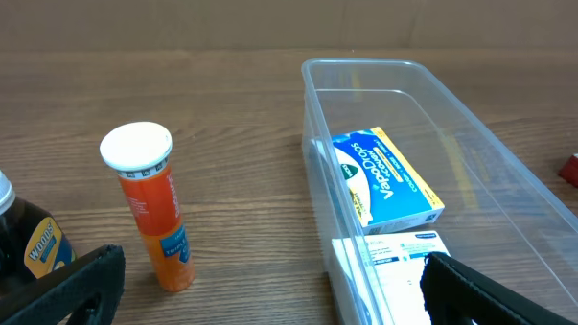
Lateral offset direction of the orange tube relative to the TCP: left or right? left
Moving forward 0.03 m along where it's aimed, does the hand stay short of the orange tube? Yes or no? Yes
